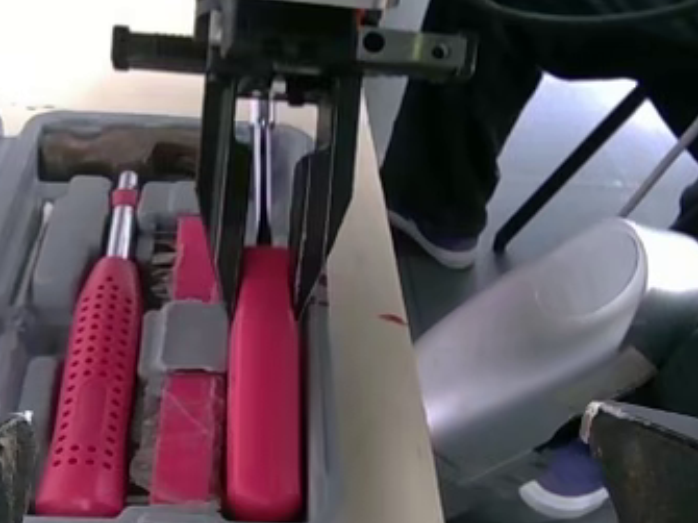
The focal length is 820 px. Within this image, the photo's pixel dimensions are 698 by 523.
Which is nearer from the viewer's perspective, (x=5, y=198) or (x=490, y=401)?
(x=5, y=198)

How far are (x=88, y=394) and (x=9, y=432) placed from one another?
14.1 cm

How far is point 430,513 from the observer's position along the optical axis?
23.8cm

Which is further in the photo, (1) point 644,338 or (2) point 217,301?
(1) point 644,338

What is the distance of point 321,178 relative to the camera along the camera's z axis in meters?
0.244

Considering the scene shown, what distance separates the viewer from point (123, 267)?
0.265 metres

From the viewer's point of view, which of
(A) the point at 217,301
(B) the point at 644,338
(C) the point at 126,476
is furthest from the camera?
(B) the point at 644,338

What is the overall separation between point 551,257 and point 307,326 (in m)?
0.244

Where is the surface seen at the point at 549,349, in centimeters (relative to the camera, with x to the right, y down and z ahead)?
(10.1, 4.6, 43.0)

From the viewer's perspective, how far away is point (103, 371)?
23.1cm

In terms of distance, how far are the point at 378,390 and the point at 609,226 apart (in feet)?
0.799

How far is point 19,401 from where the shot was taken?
23.0 cm

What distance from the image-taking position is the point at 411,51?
22.5 centimetres

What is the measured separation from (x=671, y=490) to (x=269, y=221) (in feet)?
0.682

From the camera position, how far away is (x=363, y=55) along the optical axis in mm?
223

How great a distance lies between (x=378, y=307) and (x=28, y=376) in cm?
12.5

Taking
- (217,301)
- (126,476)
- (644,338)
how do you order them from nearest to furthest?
1. (126,476)
2. (217,301)
3. (644,338)

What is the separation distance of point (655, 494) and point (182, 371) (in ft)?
0.548

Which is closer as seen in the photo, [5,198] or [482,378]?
[5,198]

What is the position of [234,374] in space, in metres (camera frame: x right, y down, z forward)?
(-0.034, 0.033, 0.237)

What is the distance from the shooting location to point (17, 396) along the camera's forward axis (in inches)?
9.05

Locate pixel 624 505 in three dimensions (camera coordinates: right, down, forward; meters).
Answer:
(0.033, 0.029, 0.100)

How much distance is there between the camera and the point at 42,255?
0.887 ft
